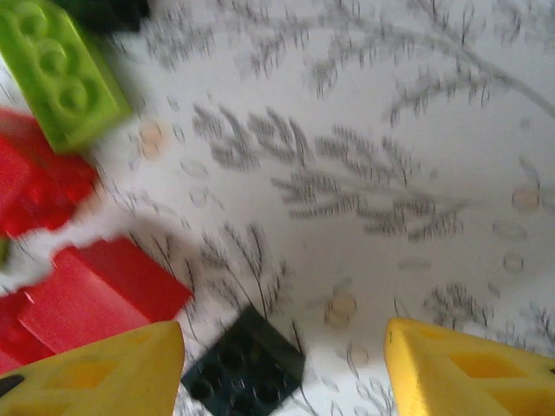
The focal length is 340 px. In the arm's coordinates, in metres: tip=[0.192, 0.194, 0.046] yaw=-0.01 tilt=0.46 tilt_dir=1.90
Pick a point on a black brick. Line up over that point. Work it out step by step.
Black brick: at (247, 368)
Where the gripper would land: (298, 300)
Gap right in the image ≈ -0.015 m
Gap up in the image ≈ -0.019 m
Image right, in the arm's axes = (cos(yaw), sin(yaw)) = (cos(-0.01), sin(-0.01)) = (1.000, -0.010)
Image up, in the arm's axes = (-sin(yaw), cos(yaw)) = (0.010, 1.000)
Move = gap right × image right + gap up × image up = -0.015 × (1.000, -0.010) + (-0.019) × (0.010, 1.000) = (-0.015, -0.019) m
New position = tip + move = (0.192, 0.194) + (-0.015, -0.019) = (0.177, 0.175) m
Length of the move = √((-0.015)² + (-0.019)²) = 0.024 m
Already lined up (within 0.02 m)? 0.024 ≥ 0.02, so no
